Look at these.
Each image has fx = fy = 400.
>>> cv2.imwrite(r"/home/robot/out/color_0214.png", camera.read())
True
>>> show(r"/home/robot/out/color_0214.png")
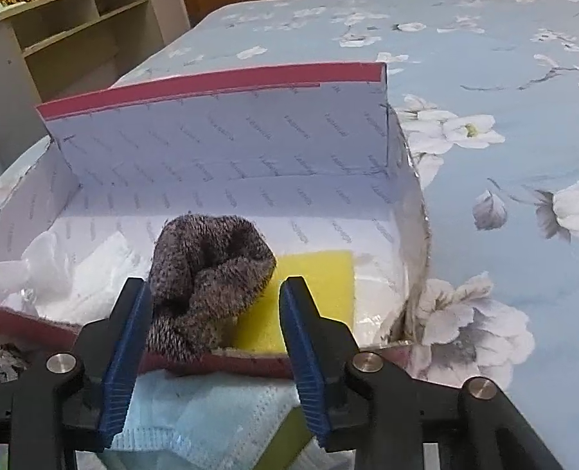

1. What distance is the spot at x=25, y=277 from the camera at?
20.6cm
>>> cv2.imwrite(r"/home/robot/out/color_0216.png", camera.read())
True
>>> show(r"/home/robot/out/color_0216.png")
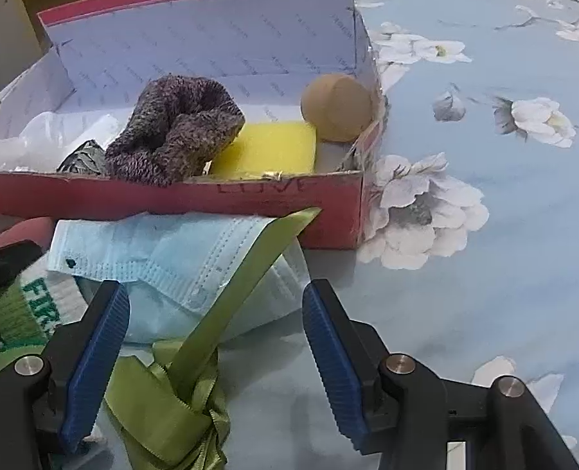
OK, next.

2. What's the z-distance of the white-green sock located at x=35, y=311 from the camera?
14.7cm
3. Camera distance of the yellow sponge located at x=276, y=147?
21.0cm
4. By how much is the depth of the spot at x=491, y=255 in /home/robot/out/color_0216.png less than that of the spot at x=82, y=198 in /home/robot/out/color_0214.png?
13.5cm
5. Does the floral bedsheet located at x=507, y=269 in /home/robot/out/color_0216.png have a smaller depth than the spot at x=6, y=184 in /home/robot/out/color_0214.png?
yes
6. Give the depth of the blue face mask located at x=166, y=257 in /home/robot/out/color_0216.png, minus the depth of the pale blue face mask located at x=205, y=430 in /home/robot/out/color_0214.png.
2.3cm
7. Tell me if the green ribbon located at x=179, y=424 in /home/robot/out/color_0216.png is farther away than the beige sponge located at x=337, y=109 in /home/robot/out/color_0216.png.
no
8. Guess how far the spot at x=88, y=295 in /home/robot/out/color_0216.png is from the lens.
16.4cm
